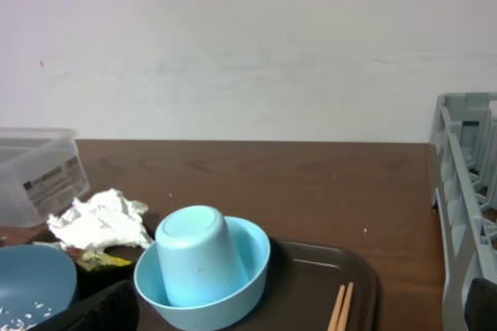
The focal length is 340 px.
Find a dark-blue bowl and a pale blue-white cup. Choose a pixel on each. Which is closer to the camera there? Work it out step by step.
Dark-blue bowl: pixel (20, 277), depth ≈ 34.5 cm
Pale blue-white cup: pixel (203, 270), depth ≈ 26.7 cm
Comparison: 26.7 < 34.5
Answer: pale blue-white cup
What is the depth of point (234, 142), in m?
0.668
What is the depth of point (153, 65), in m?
0.626
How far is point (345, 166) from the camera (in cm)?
54.3
